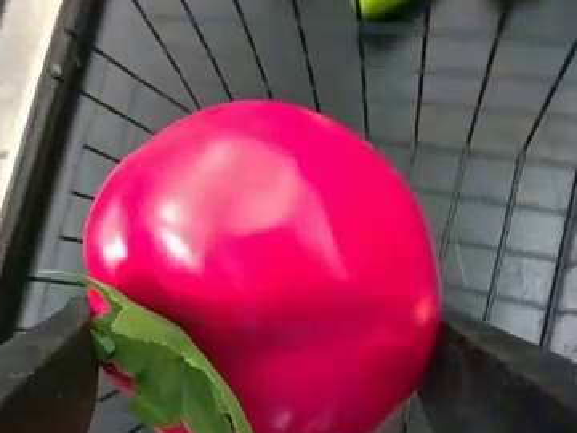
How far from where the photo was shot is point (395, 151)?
318mm

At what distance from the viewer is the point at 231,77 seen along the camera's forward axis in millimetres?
349

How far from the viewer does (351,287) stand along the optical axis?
0.08 meters

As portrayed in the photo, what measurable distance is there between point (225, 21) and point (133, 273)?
1.016 feet

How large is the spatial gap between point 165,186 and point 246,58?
11.24 inches

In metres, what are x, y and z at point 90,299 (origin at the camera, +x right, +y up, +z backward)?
(-0.036, -0.015, -0.090)

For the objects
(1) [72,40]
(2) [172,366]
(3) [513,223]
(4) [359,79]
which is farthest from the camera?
(1) [72,40]

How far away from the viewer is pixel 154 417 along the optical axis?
84 millimetres

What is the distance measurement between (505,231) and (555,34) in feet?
0.37

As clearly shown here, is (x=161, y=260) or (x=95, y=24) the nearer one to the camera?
(x=161, y=260)

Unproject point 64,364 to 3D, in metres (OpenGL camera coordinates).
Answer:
(-0.036, -0.024, -0.078)

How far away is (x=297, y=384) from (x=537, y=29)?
29.5cm

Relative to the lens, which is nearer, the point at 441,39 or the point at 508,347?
the point at 508,347

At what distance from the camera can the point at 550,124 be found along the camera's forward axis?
0.30 meters

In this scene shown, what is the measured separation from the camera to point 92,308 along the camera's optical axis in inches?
3.67

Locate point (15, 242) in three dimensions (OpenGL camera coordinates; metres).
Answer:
(-0.204, -0.020, -0.361)

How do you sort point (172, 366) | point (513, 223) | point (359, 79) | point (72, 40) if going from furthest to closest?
point (72, 40), point (359, 79), point (513, 223), point (172, 366)

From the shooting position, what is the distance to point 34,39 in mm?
1456

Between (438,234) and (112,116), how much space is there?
9.22 inches

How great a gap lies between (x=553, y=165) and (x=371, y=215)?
249 millimetres

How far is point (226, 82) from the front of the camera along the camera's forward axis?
0.35m

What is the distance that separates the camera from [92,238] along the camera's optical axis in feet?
0.29

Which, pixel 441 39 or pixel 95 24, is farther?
pixel 95 24
